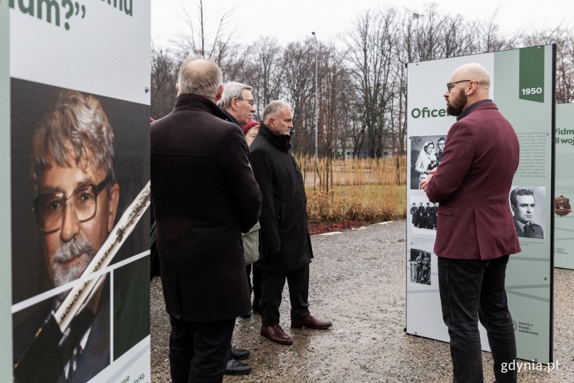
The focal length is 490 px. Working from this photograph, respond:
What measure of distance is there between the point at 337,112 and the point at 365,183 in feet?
20.0

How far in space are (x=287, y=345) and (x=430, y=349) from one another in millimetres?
1113

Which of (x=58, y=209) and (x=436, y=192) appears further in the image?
(x=436, y=192)

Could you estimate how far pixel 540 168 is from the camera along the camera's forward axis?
3.43 metres

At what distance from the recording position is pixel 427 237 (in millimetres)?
3863

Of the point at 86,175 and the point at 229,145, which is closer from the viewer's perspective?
the point at 86,175

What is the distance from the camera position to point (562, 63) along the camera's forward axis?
955 inches

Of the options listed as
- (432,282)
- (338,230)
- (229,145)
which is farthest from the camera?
(338,230)

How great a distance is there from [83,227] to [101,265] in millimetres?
155

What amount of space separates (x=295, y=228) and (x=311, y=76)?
4298 centimetres

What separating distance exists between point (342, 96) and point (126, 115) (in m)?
36.9

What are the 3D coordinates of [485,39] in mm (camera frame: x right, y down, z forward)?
(15738, -12089, 38875)

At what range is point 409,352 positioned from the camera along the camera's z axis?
3752 mm

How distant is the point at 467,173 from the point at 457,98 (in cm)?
52

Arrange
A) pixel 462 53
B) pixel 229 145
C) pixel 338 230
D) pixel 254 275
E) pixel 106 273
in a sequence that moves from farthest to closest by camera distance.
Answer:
pixel 462 53
pixel 338 230
pixel 254 275
pixel 229 145
pixel 106 273

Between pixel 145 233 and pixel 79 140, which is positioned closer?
pixel 79 140

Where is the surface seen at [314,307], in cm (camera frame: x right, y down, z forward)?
(27, 117, 493)

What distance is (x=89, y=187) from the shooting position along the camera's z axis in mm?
1406

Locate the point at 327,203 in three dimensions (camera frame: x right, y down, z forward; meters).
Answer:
(0.92, 0.27, 11.16)

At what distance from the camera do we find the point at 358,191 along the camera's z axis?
11.7 metres

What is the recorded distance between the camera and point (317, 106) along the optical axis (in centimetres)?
1438

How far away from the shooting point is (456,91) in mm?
2973

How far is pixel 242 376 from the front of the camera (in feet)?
11.0
